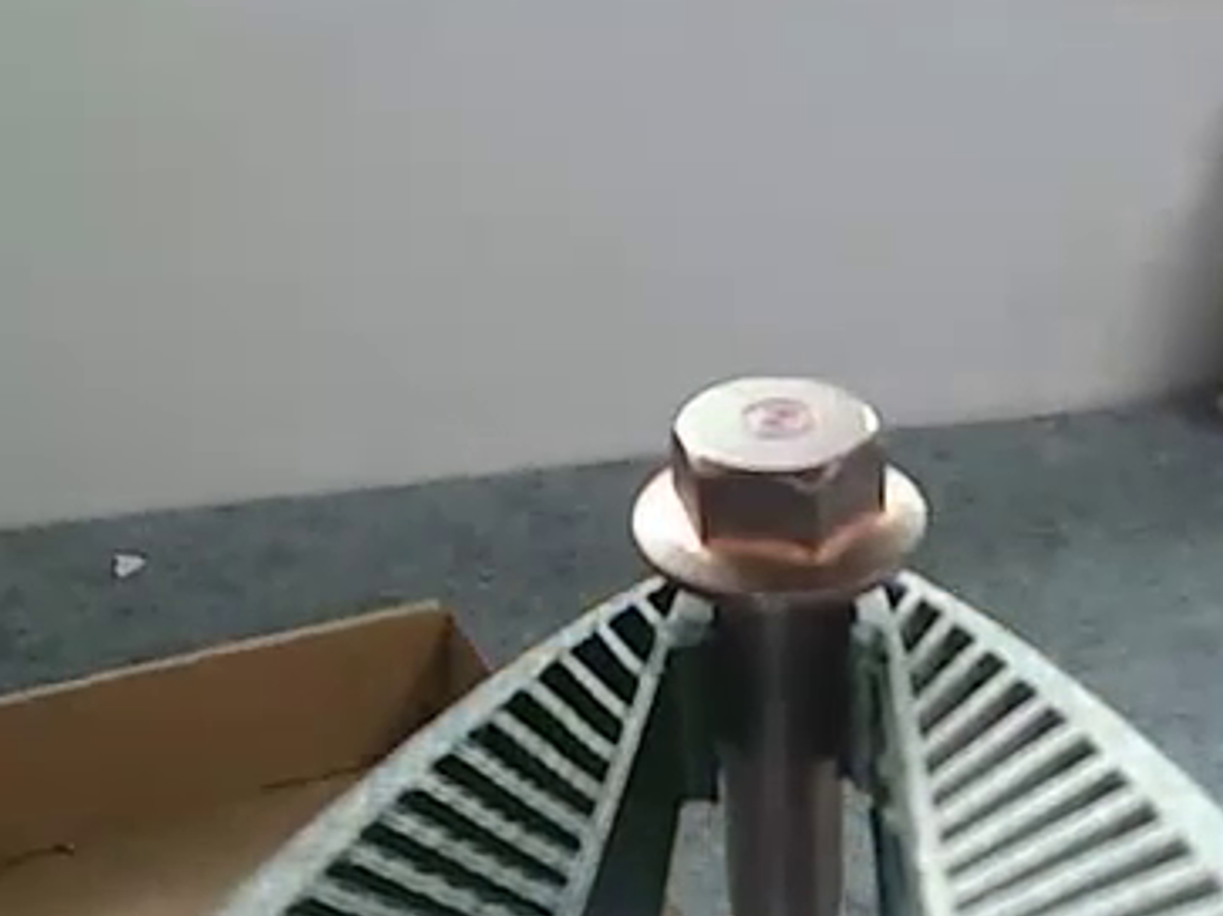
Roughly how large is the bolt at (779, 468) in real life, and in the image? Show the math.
True size ≈ 1.7 cm
Edge pixels: (672, 468), (884, 468)
Size in pixels = 884 − 672 = 212 px
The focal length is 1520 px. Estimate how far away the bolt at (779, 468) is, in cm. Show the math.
Distance = focal length × true size / size in pixels = 1520 × 1.7 / 212 = 12.2 cm
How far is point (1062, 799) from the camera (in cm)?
9.9
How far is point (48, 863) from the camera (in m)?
0.38
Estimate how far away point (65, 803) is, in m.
0.38
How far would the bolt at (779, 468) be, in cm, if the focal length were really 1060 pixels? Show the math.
Distance = focal length × true size / size in pixels = 1060 × 1.7 / 212 = 8.5 cm
